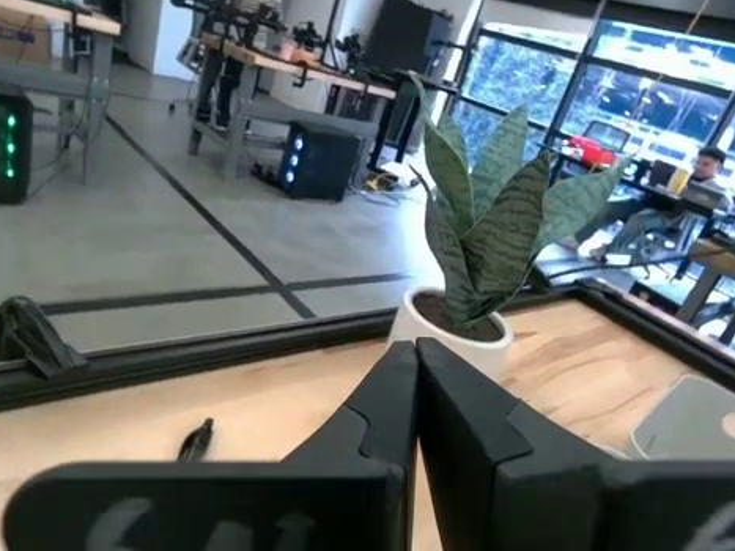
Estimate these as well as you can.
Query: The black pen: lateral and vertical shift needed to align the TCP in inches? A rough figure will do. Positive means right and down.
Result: -4, 6
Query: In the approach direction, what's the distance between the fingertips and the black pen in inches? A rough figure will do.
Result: 6
